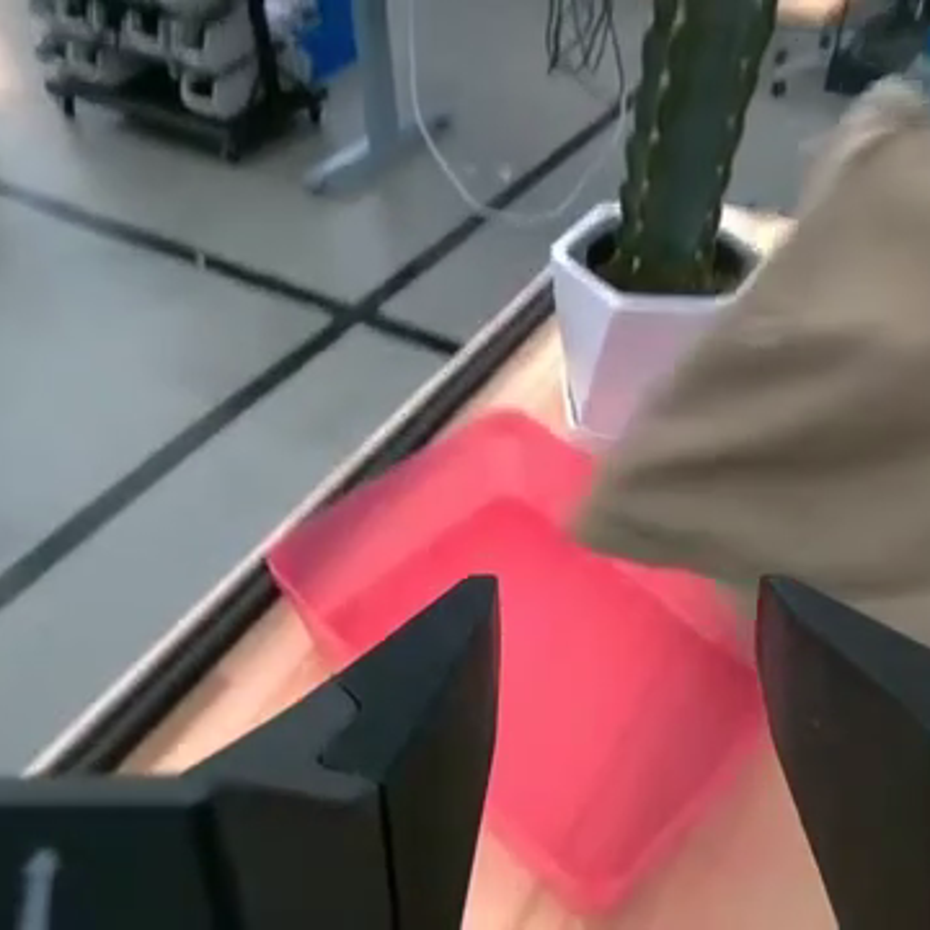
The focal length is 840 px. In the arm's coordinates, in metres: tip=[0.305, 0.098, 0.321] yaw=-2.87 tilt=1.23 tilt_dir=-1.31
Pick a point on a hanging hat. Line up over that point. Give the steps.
Hanging hat: pixel (858, 388)
Going straight down, the gripper lands: below the picture
Error right in the picture ~ 0.067 m
Error up in the picture ~ 0.105 m
Picture right, in the arm's axes = (cos(yaw), sin(yaw)) = (cos(-2.87), sin(-2.87)) = (-0.963, -0.268)
Picture up, in the arm's axes = (-sin(yaw), cos(yaw)) = (0.268, -0.963)
Move = error right * picture right + error up * picture up = 0.067 * (-0.963, -0.268) + 0.105 * (0.268, -0.963) = (-0.036, -0.119) m
Goal = tip + move = (0.305, 0.098) + (-0.036, -0.119) = (0.269, -0.021) m
Length of the move = sqrt((-0.036)**2 + (-0.119)**2) = 0.124 m
Lined up already (within 0.02 m)? 0.124 >= 0.02, so no
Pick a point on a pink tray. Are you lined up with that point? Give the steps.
Pink tray: pixel (590, 660)
Going straight down, the gripper lands: below the picture
Error right in the picture ~ 0.017 m
Error up in the picture ~ 0.238 m
Picture right, in the arm's axes = (cos(yaw), sin(yaw)) = (cos(-2.87), sin(-2.87)) = (-0.963, -0.268)
Picture up, in the arm's axes = (-sin(yaw), cos(yaw)) = (0.268, -0.963)
Move = error right * picture right + error up * picture up = 0.017 * (-0.963, -0.268) + 0.238 * (0.268, -0.963) = (0.047, -0.234) m
Goal = tip + move = (0.305, 0.098) + (0.047, -0.234) = (0.352, -0.136) m
Length of the move = sqrt(0.047**2 + (-0.234)**2) = 0.239 m
Lined up (within 0.02 m)? 0.239 >= 0.02, so no
